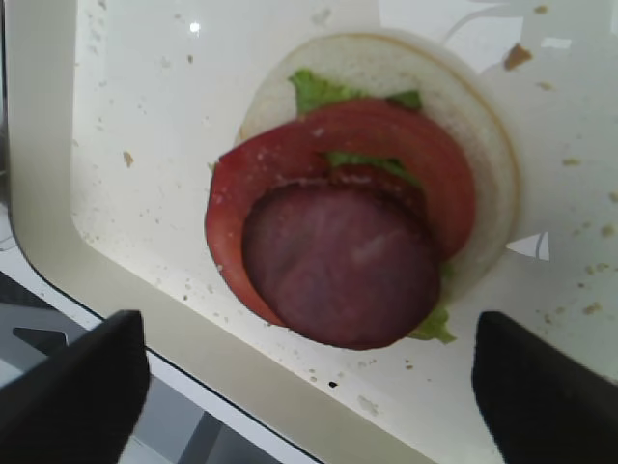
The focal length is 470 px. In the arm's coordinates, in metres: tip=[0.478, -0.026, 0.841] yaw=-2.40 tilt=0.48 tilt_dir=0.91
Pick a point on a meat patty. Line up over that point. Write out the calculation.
Meat patty: at (342, 263)
Spot straight below the gripper: (345, 301)
Error right in the picture ≈ -0.002 m
Error up in the picture ≈ 0.011 m
Picture right, in the arm's axes = (cos(yaw), sin(yaw)) = (cos(-2.40), sin(-2.40)) = (-0.737, -0.675)
Picture up, in the arm's axes = (-sin(yaw), cos(yaw)) = (0.675, -0.737)
Move = error right × picture right + error up × picture up = -0.002 × (-0.737, -0.675) + 0.011 × (0.675, -0.737) = (0.009, -0.007) m
Target = tip + move = (0.478, -0.026) + (0.009, -0.007) = (0.487, -0.033) m
Length of the move = √(0.009² + (-0.007)²) = 0.011 m
Lined up before moving (within 0.02 m)? 0.011 < 0.02, so yes
